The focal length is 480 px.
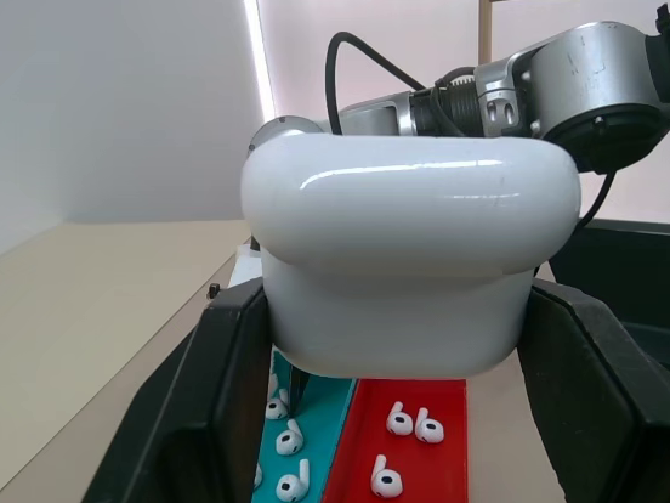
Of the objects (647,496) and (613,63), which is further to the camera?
(613,63)

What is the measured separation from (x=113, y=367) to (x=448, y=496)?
294mm

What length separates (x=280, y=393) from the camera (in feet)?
1.087

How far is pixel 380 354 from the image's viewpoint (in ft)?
0.297

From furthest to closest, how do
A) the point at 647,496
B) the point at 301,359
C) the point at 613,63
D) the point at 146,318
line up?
the point at 146,318 → the point at 613,63 → the point at 301,359 → the point at 647,496

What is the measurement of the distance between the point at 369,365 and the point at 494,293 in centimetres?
2.7

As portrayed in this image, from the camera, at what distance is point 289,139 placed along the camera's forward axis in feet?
0.259

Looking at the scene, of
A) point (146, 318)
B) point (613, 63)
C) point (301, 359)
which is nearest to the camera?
point (301, 359)

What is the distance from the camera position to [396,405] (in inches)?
12.31

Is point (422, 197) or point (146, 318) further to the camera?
point (146, 318)

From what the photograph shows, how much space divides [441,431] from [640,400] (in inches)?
9.59

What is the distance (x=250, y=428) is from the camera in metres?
0.077

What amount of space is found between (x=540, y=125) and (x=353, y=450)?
21.5 cm

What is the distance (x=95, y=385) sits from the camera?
38.3cm

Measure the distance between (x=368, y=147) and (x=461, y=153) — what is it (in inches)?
0.56

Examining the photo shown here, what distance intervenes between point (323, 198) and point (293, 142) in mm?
12

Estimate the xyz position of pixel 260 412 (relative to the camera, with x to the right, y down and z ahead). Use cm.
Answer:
(-1.3, 2.9, 8.6)

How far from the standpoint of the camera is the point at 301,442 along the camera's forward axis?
0.967 ft

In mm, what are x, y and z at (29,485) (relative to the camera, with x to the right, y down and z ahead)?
(-190, 146, 294)

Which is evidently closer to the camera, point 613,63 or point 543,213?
point 543,213

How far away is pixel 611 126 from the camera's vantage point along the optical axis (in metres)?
0.241

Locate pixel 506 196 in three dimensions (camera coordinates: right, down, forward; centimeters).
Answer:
(2.5, -0.8, 7.0)

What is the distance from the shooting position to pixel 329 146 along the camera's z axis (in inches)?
2.97
